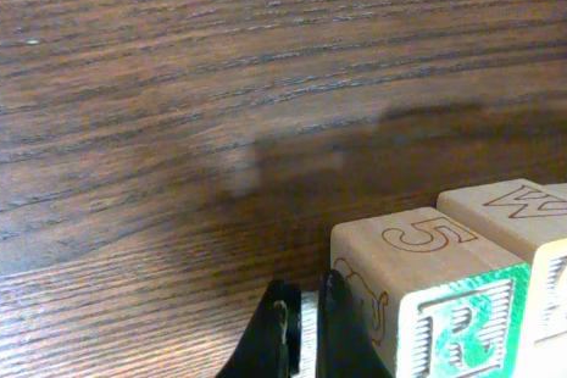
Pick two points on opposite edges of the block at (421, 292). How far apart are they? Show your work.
Actual size: about 3.5 cm
Endpoints: (353, 293), (526, 291)
Size in the image = sqrt((526 - 353)^2 + (293 - 291)^2) = 173 px
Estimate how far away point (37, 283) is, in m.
0.08
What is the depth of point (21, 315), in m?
0.08
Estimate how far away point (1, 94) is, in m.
0.07
